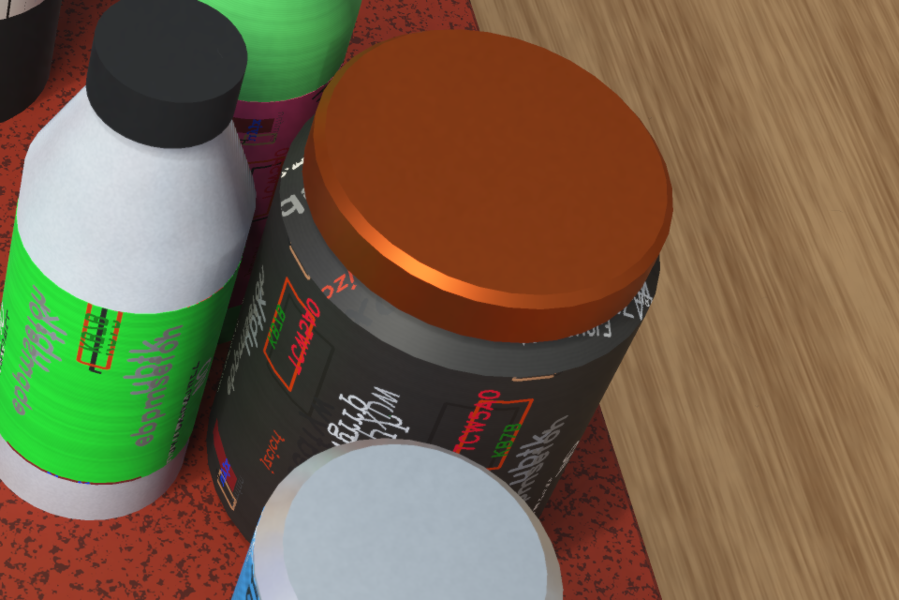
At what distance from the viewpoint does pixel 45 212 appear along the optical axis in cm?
42.8

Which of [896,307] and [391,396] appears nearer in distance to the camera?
[391,396]

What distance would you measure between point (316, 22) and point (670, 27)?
1.259m

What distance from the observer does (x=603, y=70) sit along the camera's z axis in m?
1.638

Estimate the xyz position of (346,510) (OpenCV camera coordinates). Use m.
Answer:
(-0.017, 0.035, 0.352)

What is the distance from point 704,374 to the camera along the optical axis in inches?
57.75

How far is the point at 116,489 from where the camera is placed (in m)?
0.488

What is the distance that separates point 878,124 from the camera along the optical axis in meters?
1.682

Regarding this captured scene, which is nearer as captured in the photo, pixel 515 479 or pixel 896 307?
pixel 515 479

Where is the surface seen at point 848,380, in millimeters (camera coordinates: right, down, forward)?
(282, 57, 1499)

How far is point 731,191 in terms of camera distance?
5.215 feet

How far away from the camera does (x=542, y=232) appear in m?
0.428

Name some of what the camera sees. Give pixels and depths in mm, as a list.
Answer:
- jar [443,267]: 415 mm

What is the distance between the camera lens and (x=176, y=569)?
1.619ft

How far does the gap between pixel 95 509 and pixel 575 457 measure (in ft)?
0.414

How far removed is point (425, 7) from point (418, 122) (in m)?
0.206

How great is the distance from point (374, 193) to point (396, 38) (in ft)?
0.151

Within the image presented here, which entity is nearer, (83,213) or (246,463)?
(83,213)
